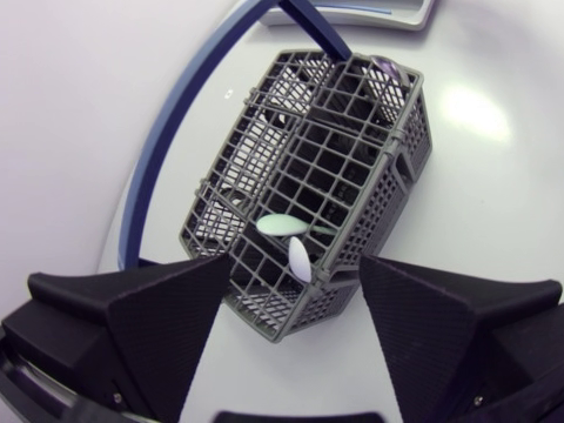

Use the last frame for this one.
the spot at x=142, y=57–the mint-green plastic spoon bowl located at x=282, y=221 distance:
25 inches
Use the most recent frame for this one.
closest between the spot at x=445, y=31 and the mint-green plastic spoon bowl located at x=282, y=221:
The mint-green plastic spoon bowl located at x=282, y=221
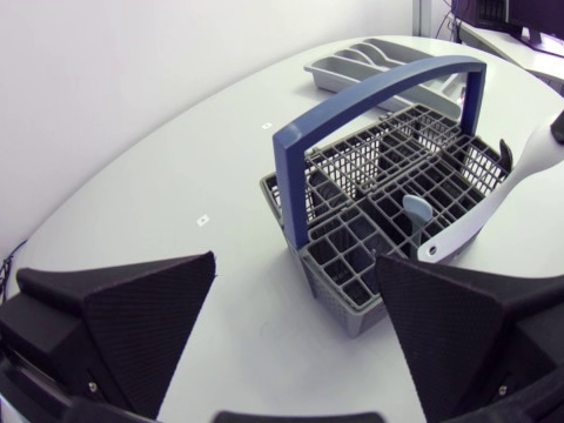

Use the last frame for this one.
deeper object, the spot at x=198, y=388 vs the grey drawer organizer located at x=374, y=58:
The grey drawer organizer located at x=374, y=58
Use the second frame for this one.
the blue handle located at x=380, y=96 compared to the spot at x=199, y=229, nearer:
The blue handle located at x=380, y=96
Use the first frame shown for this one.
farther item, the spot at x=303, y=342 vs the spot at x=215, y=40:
The spot at x=303, y=342
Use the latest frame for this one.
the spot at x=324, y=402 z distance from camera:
8 inches
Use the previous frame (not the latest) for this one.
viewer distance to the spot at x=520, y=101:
7 inches
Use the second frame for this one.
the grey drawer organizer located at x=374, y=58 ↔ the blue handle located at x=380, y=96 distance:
24 inches
